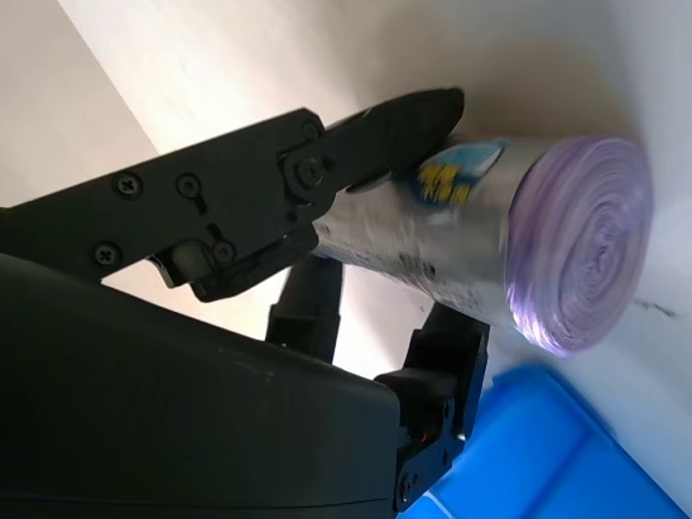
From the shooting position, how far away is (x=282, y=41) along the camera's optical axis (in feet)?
0.747

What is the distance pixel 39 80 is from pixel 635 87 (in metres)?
0.740

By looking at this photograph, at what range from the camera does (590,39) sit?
115 mm

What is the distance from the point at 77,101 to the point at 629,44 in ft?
2.458

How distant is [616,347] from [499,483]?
66mm

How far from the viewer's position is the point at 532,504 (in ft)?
0.591

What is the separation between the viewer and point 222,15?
0.262m

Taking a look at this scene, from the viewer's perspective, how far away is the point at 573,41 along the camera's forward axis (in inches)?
4.67

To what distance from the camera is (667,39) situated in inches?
4.05

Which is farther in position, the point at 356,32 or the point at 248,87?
the point at 248,87

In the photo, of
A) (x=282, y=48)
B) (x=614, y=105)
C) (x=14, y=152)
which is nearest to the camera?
(x=614, y=105)

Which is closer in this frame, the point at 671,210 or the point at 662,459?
the point at 671,210

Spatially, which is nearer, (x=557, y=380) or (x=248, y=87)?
(x=557, y=380)

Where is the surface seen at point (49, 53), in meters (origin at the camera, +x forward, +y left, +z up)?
(0.642, 0.375, 0.261)

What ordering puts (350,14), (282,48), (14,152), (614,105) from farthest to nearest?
(14,152)
(282,48)
(350,14)
(614,105)

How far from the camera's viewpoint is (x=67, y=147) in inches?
29.04

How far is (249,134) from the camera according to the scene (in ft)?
0.287

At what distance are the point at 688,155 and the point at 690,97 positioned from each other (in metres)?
0.014

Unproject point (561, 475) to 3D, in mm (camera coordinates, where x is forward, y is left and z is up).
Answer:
(188, -84, -84)

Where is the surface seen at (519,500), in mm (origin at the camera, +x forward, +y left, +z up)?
(180, -64, -90)

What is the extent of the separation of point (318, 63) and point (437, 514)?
33.5cm

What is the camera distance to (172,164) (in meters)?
0.080

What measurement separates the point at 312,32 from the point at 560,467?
201 millimetres
